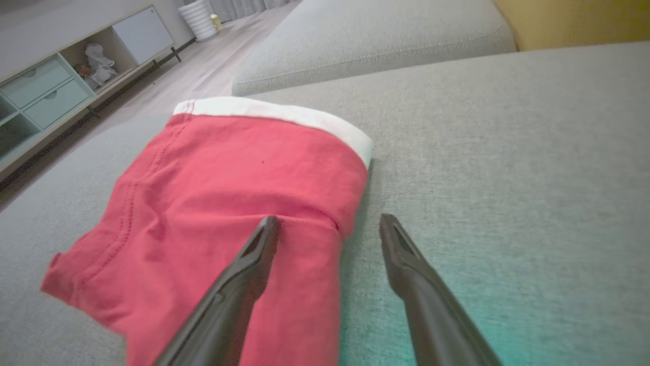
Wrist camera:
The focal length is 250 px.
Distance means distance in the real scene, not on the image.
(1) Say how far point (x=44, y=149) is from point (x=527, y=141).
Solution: It comes to 101.1 inches.
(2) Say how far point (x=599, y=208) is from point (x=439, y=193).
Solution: It comes to 2.8 inches.
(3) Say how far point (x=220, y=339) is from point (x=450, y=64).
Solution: It comes to 12.1 inches.
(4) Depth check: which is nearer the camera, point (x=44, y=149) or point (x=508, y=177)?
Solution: Looks like point (x=508, y=177).
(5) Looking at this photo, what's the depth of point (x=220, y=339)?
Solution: 2.4 inches or so.
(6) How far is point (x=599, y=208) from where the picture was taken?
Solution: It's roughly 4.4 inches from the lens.
